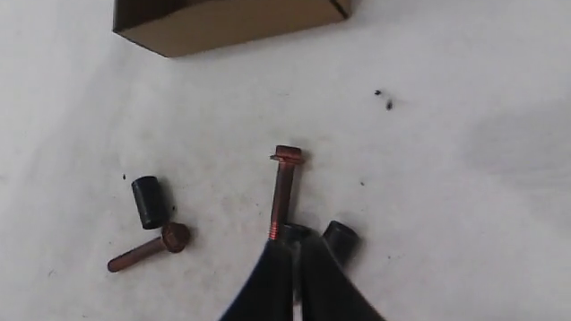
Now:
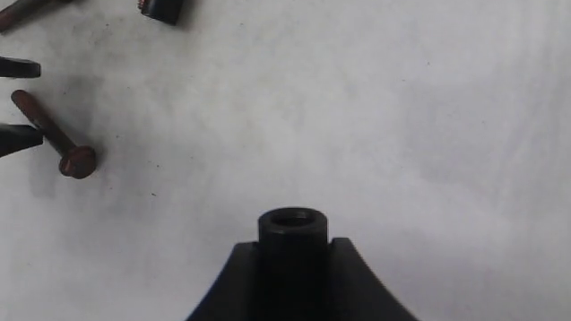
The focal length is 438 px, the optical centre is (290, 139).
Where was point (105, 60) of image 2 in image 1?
[212, 305]
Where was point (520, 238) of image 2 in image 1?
out of view
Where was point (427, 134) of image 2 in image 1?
out of view
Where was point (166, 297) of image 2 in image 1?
out of view
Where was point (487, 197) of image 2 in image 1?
out of view
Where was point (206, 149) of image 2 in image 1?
out of view
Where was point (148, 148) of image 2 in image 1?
out of view
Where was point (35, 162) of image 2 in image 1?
out of view
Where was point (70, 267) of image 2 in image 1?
out of view
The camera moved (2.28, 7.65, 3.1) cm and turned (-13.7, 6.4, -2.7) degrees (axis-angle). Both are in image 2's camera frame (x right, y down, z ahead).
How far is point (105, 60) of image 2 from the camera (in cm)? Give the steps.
In image 1: (212, 305)
Lens distortion: small
With the camera's turn undone = (212, 305) rotated by (13.7, -6.4, 2.7) degrees = (161, 191)
Disparity in y = 191 - 60 = 131 px
Pixels from centre = 191 - 139 = 52 px
Depth = (focal length * move down - pixels from centre * move ahead) / disparity = (438 * 7.65 - 52 * 3.1) / 131 = (3350.7 - 161.2) / 131 = 3189.5 / 131 = 24.3 cm
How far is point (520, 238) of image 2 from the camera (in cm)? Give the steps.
In image 1: out of view, so can't triangulate
Estimated depth ≈ 17.8 cm
